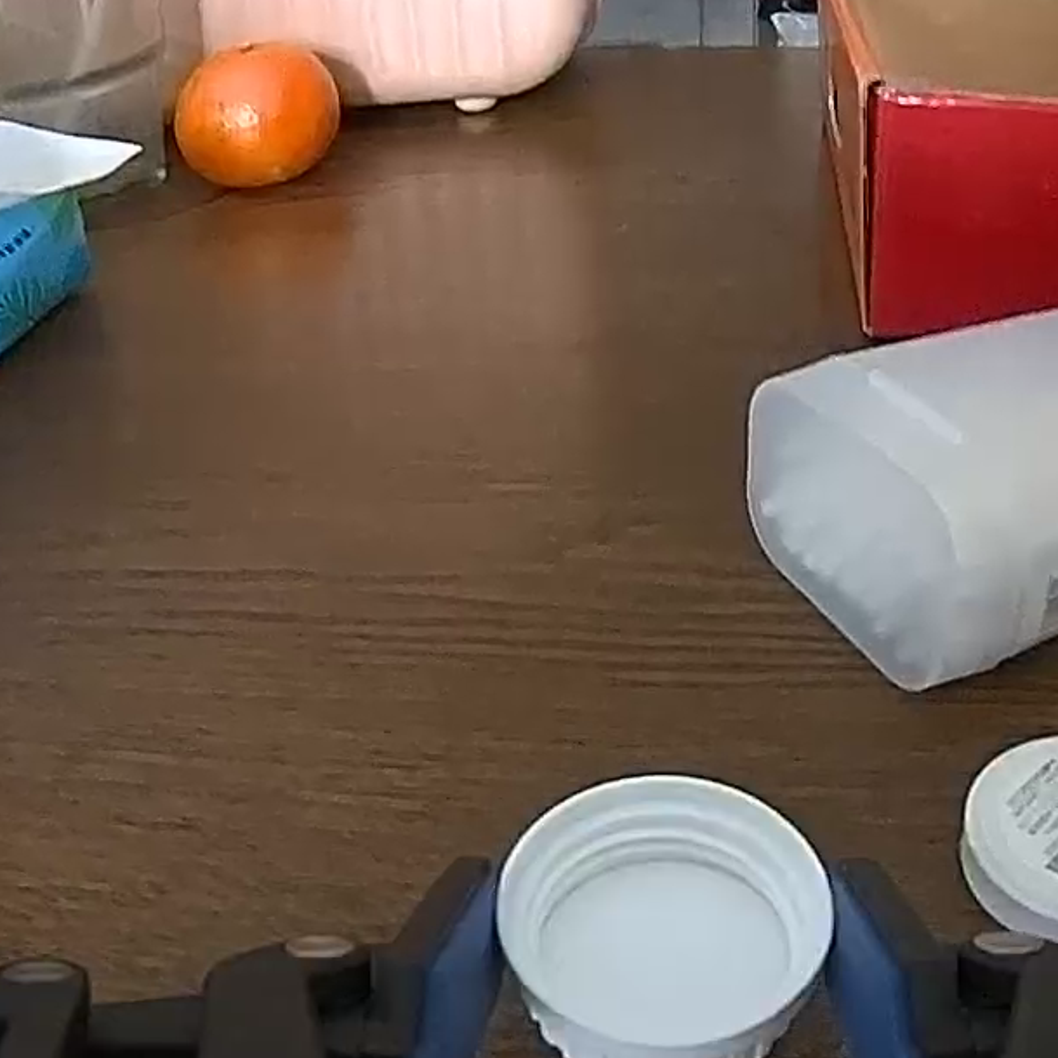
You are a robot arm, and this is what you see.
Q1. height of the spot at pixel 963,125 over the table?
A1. Approx. 0.064 meters

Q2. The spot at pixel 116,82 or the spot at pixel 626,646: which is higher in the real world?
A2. The spot at pixel 116,82

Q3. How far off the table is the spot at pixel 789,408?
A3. Approx. 0.040 meters

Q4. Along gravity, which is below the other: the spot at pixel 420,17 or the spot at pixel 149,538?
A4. The spot at pixel 149,538

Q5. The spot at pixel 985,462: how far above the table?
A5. Approx. 0.039 meters

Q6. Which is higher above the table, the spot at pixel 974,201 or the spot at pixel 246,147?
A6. The spot at pixel 974,201

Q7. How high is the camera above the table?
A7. Approx. 0.158 meters

